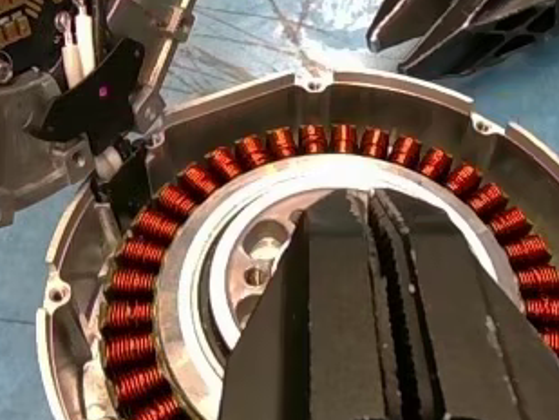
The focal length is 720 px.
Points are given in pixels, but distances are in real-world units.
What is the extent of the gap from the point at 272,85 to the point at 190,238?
0.036 m

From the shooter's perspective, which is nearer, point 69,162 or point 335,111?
point 69,162

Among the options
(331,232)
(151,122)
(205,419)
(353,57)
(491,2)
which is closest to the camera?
(331,232)

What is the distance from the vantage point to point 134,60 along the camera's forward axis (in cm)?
12.2

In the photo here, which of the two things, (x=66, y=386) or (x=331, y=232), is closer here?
(x=331, y=232)

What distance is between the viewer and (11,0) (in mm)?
105

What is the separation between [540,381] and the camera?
0.214 ft

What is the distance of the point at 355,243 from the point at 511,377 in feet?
0.078

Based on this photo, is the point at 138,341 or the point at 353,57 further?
the point at 353,57

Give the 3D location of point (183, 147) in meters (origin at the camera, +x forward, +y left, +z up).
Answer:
(0.139, 0.019, 0.012)

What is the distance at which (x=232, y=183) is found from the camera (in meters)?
0.133

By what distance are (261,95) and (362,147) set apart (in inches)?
0.89

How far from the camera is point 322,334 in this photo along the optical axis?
2.69 inches

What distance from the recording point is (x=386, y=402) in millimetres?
63

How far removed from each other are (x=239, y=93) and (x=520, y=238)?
0.195 feet

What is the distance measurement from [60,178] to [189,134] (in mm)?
28

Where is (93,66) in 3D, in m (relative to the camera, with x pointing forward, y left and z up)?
(0.116, 0.031, 0.024)

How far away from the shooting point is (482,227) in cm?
12.7

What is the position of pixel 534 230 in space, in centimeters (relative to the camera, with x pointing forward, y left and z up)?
(13.4, -4.9, -0.4)

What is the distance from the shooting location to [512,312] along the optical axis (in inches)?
2.85

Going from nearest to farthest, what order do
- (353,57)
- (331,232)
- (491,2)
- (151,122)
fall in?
1. (331,232)
2. (151,122)
3. (491,2)
4. (353,57)

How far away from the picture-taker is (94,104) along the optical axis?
118 millimetres
